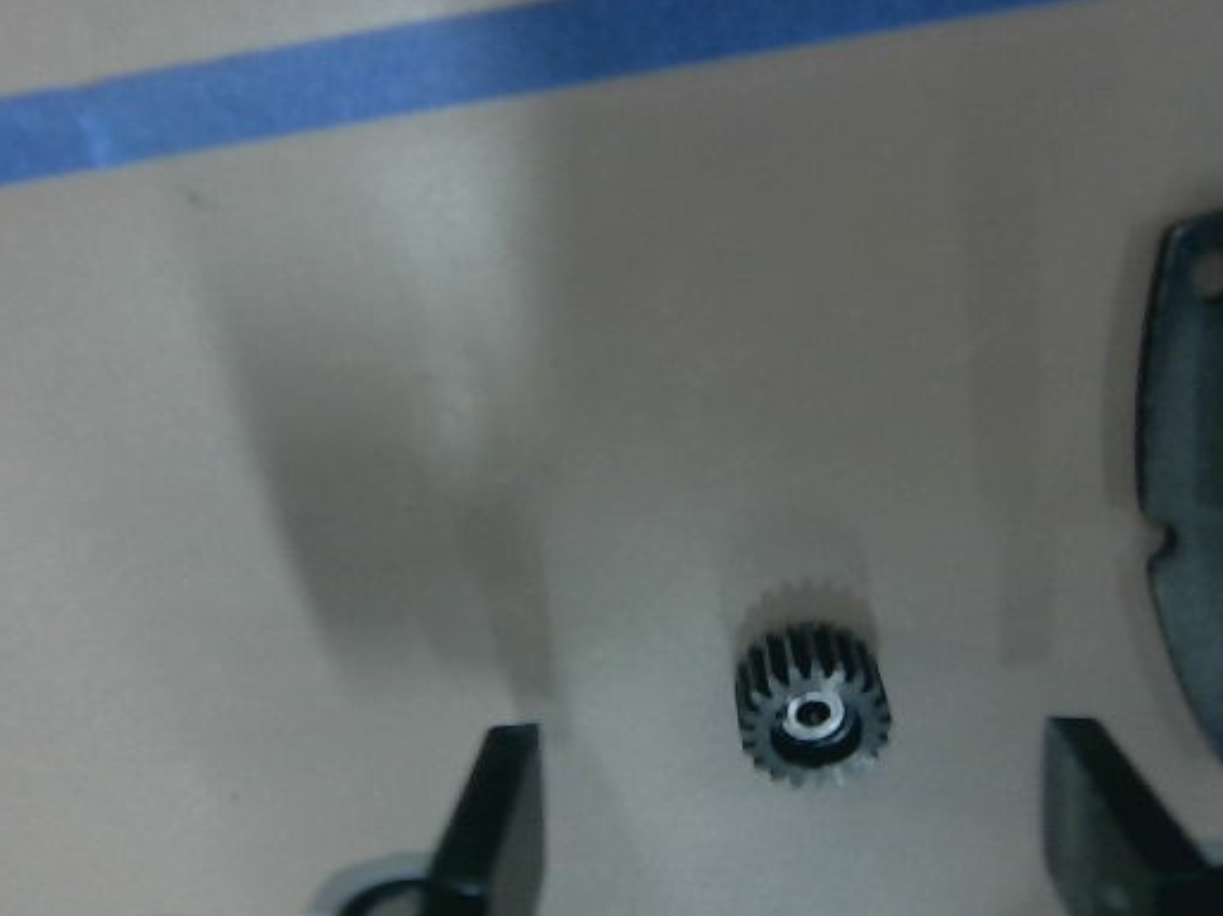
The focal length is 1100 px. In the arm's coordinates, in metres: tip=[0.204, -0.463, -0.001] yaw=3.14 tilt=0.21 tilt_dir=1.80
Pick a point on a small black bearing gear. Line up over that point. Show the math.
Small black bearing gear: pixel (810, 695)
Spot straight below the gripper: (789, 768)
Error right in the picture ≈ 0.003 m
Error up in the picture ≈ 0.013 m
Picture right, in the arm's axes = (cos(yaw), sin(yaw)) = (cos(3.14), sin(3.14)) = (-1.000, 0.002)
Picture up, in the arm's axes = (-sin(yaw), cos(yaw)) = (-0.002, -1.000)
Move = error right × picture right + error up × picture up = 0.003 × (-1.000, 0.002) + 0.013 × (-0.002, -1.000) = (-0.003, -0.013) m
Target = tip + move = (0.204, -0.463) + (-0.003, -0.013) = (0.201, -0.476) m
Distance to move = √((-0.003)² + (-0.013)²) = 0.013 m
Lined up to begin with (within 0.02 m)? 0.013 < 0.02, so yes
